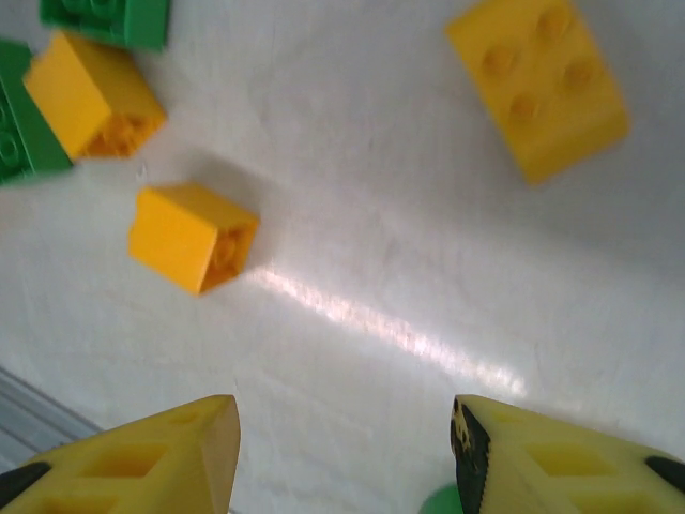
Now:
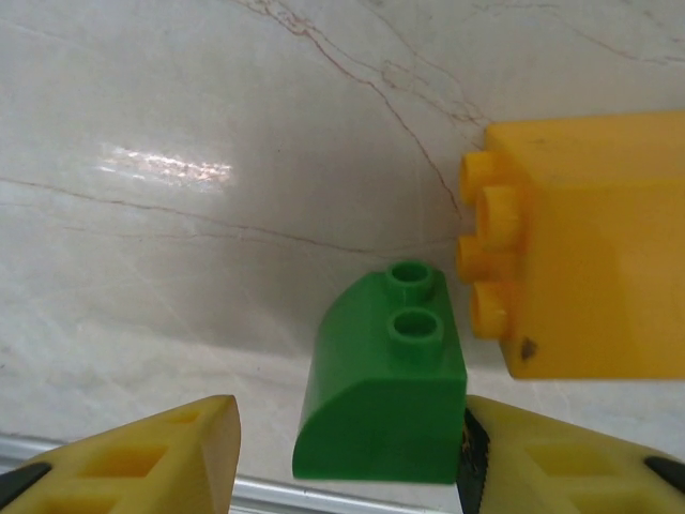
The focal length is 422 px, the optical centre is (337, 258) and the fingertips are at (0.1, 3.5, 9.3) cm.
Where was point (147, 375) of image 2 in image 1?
[314, 494]
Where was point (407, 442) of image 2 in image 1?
out of view
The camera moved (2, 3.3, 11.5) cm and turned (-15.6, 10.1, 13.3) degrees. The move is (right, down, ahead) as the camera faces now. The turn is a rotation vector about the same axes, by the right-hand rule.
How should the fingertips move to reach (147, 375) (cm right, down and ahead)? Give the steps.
In image 1: (314, 494)
Lens distortion: small
Without the rotation = (314, 494) rotated by (15.6, -10.1, -13.3) degrees = (283, 370)
Shift in x = 283 - 147 = 136 px
Pixels from centre = 283 - 337 = -54 px
Depth = (focal length * move right - pixels from centre * move ahead) / shift = (422 * 2 - (-54) * 11.5) / 136 = (844 - (-621)) / 136 = 1465 / 136 = 10.8 cm
Right of the camera = (x - centre x) * depth / focal length = (147 - 337) * 10.8 / 422 = -4.9 cm
Down from the camera = (y - centre y) * depth / focal length = (375 - 258) * 10.8 / 422 = 3.0 cm
From the fingertips = (right, down, depth) - fingertips = (-4.9, 3.0, 10.8) - (0.1, 3.5, 9.3) = (-5.0, -0.5, 1.5) cm
Would closing now pinch that exact spot? no
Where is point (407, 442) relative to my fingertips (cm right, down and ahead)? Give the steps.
In image 1: out of view, so can't triangulate
Estimated depth: about 7.5 cm
Right of the camera = (x - centre x) * depth / focal length = (407 - 337) * 7.5 / 422 = 1.2 cm
Down from the camera = (y - centre y) * depth / focal length = (442 - 258) * 7.5 / 422 = 3.3 cm
From the fingertips = (right, down, depth) - fingertips = (1.2, 3.3, 7.5) - (0.1, 3.5, 9.3) = (1.1, -0.2, -1.8) cm
Would closing now pinch that exact spot? yes
